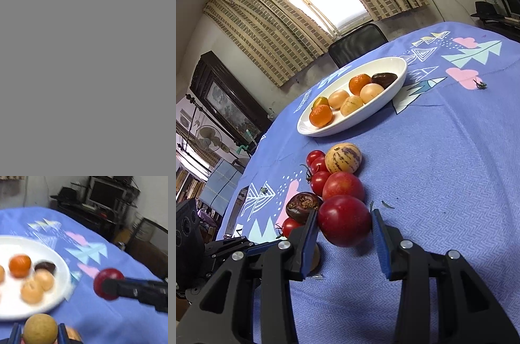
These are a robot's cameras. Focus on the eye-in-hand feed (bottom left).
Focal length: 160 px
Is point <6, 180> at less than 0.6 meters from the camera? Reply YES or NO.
NO

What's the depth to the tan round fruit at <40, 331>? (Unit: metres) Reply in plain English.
The camera is separated from the tan round fruit at <40, 331> by 0.097 meters.

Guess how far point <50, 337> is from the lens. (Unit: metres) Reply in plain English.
Point <50, 337> is at a depth of 0.100 meters.

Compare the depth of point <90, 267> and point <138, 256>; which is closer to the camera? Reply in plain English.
Comparing point <90, 267> with point <138, 256>, the nearer to the camera is point <90, 267>.

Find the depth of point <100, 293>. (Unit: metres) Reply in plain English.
The estimated depth of point <100, 293> from the camera is 0.181 meters.

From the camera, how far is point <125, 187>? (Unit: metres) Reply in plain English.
Point <125, 187> lies at roughly 1.524 meters from the camera.

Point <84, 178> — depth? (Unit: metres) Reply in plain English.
Point <84, 178> lies at roughly 1.878 meters from the camera.

